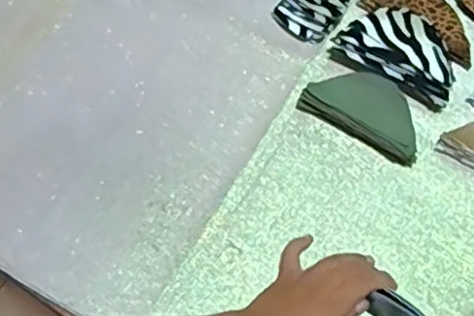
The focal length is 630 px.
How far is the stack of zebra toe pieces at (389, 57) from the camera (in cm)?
62.0
